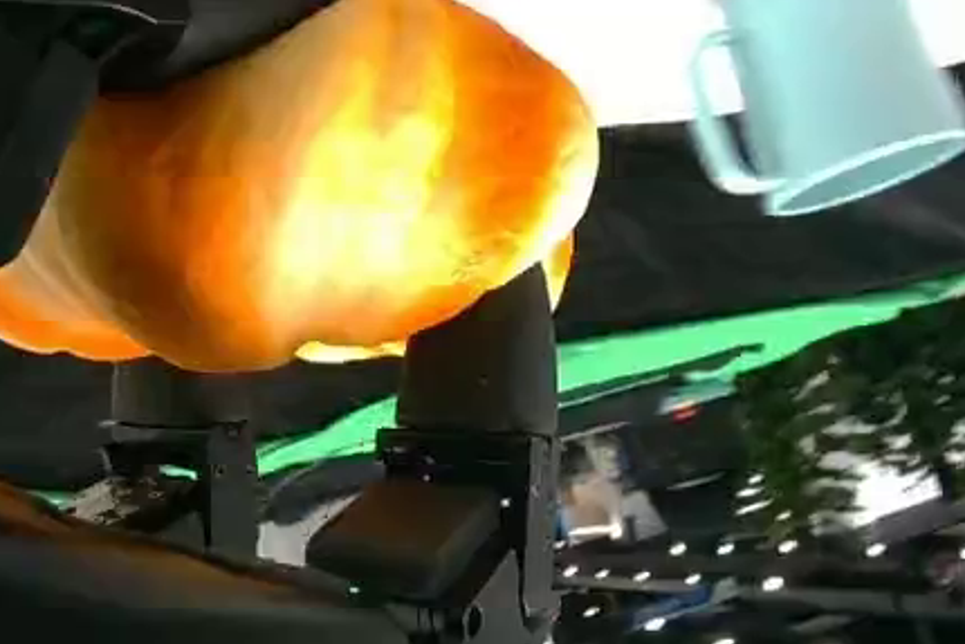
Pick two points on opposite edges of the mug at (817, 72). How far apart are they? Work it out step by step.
Physical size ≈ 9.3 cm
Opposite edges: (692, 135), (917, 23)
Size in pixels = √((917 − 692)² + (135 − 23)²) = 251 px
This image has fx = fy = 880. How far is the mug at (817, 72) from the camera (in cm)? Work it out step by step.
Distance from the camera = focal length × physical size / size in pixels = 880 × 9.3 / 251 = 32.6 cm
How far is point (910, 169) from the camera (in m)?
0.369
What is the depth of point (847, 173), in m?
0.366
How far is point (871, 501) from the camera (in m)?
3.832
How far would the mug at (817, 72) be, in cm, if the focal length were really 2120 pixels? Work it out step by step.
Distance from the camera = focal length × physical size / size in pixels = 2120 × 9.3 / 251 = 78.5 cm
